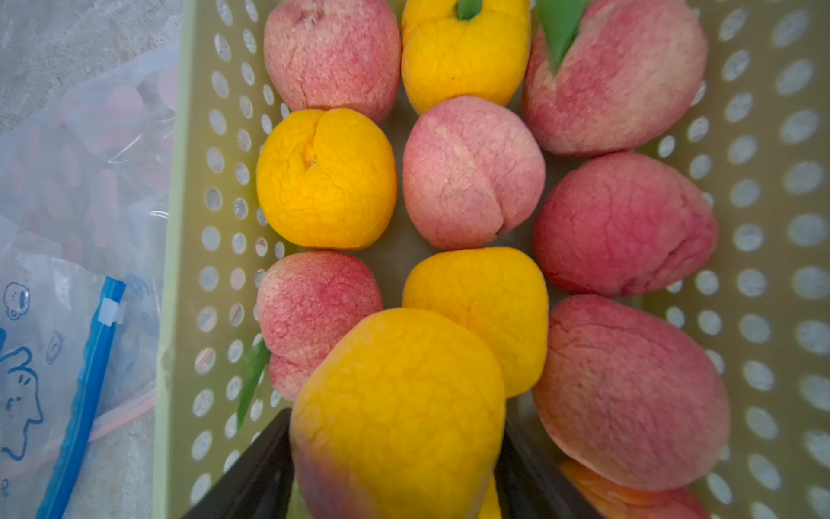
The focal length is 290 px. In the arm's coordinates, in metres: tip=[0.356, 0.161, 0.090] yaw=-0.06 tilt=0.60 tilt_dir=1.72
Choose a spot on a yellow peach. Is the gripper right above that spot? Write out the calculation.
Yellow peach: at (395, 413)
Where the gripper would land: (398, 425)
Gap right in the image ≈ 0.003 m
Gap up in the image ≈ 0.013 m
Image right, in the arm's axes = (cos(yaw), sin(yaw)) = (cos(-0.06), sin(-0.06)) = (0.998, -0.060)
Image up, in the arm's axes = (-sin(yaw), cos(yaw)) = (0.060, 0.998)
Move = gap right · image right + gap up · image up = 0.003 · (0.998, -0.060) + 0.013 · (0.060, 0.998) = (0.004, 0.013) m
New position = tip + move = (0.356, 0.161) + (0.004, 0.013) = (0.360, 0.174) m
Distance to move = √(0.004² + 0.013²) = 0.014 m
Lined up (within 0.02 m)? 0.014 < 0.02, so yes
